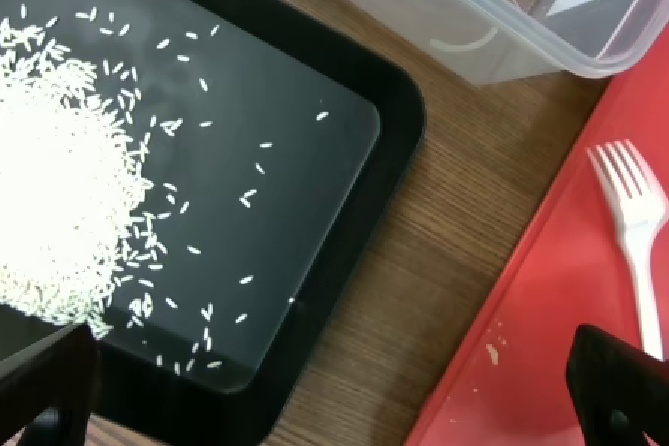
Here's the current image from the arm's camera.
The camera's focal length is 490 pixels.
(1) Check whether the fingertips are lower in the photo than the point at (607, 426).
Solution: no
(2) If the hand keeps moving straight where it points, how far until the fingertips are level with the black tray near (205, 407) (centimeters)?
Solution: 8.8cm
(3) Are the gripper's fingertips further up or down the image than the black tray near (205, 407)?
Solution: up
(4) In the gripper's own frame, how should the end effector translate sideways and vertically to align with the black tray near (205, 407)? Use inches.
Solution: left: 2.4in, down: 5.0in
